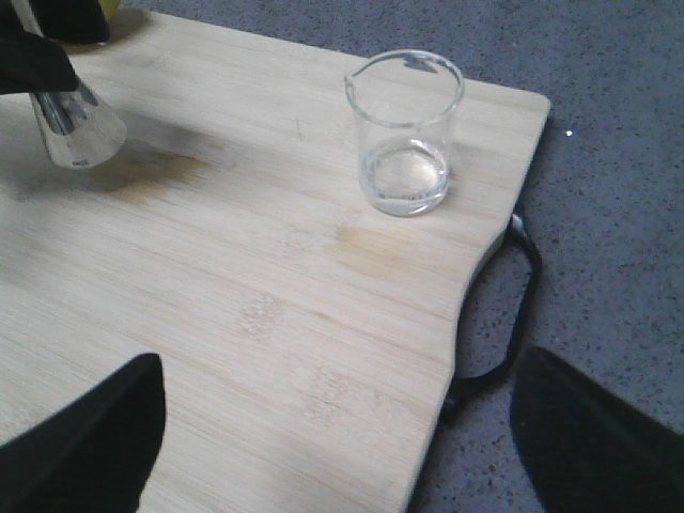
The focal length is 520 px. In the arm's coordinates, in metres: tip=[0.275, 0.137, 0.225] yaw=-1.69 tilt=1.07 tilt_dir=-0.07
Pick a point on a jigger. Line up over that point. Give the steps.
Jigger: pixel (81, 130)
Where the gripper would land: (373, 495)
Error right in the image ≈ -0.127 m
Error up in the image ≈ 0.157 m
Image right, in the arm's axes = (cos(yaw), sin(yaw)) = (cos(-1.69), sin(-1.69)) = (-0.119, -0.993)
Image up, in the arm's axes = (-sin(yaw), cos(yaw)) = (0.993, -0.119)
Move = error right · image right + error up · image up = -0.127 · (-0.119, -0.993) + 0.157 · (0.993, -0.119) = (0.171, 0.107) m
New position = tip + move = (0.275, 0.137) + (0.171, 0.107) = (0.446, 0.244) m
Length of the move = √(0.171² + 0.107²) = 0.202 m
Lined up before moving (within 0.02 m)? 0.202 ≥ 0.02, so no
